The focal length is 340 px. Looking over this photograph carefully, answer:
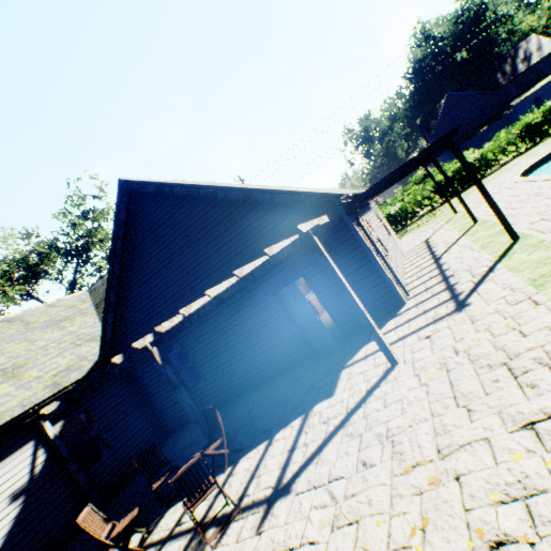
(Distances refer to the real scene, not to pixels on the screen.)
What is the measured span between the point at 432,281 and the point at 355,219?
2797 mm

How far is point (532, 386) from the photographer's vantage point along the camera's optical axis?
12.4 feet

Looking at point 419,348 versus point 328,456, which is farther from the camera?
point 419,348

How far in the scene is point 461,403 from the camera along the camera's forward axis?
14.1ft

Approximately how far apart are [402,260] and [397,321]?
6.70 meters

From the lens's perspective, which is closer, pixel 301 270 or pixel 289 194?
pixel 289 194

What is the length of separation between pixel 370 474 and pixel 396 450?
1.41 feet

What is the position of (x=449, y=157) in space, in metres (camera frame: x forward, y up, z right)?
(54.62, 19.86, 29.36)

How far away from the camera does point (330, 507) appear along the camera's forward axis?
14.0 feet

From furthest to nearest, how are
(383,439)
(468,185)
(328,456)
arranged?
(468,185) → (328,456) → (383,439)

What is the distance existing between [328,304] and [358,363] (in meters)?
2.60

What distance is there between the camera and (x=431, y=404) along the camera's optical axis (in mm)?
4679

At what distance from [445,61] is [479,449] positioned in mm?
88109

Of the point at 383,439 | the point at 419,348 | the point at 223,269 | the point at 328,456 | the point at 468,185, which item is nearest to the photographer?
the point at 383,439

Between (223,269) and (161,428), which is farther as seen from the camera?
(161,428)

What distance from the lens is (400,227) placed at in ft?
85.5

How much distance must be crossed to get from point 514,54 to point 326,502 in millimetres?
71626

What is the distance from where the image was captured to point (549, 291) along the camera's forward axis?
5.23 m

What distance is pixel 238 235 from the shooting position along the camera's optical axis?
10.4m

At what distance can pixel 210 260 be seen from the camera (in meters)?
11.0

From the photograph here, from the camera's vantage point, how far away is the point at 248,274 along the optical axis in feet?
23.2

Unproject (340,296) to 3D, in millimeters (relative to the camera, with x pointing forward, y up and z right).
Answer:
(9805, -590, 1905)

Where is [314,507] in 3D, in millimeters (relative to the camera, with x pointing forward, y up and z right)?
(4453, -2908, 502)
